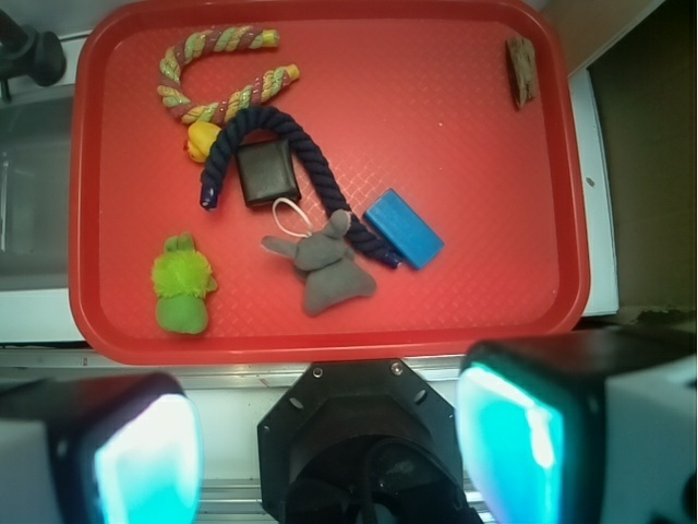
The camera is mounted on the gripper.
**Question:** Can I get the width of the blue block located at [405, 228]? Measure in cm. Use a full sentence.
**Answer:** A grasp on the blue block located at [405, 228] requires a jaw opening of about 3.0 centimeters.

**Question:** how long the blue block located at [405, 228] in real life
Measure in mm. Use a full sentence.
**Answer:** Measured along its longest side, the blue block located at [405, 228] is about 61 millimeters.

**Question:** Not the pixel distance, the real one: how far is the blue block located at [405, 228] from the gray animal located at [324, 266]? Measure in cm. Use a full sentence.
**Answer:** The blue block located at [405, 228] and the gray animal located at [324, 266] are 7.0 centimeters apart.

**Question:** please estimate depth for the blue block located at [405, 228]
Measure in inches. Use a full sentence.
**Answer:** From the viewpoint of this photo, the blue block located at [405, 228] is 10.7 inches away.

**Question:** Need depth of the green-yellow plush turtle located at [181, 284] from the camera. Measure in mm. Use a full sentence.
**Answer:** The distance from the camera to the green-yellow plush turtle located at [181, 284] is 248 millimeters.

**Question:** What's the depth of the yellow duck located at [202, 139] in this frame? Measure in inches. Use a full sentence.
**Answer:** The yellow duck located at [202, 139] appears at a camera distance of 10.3 inches.

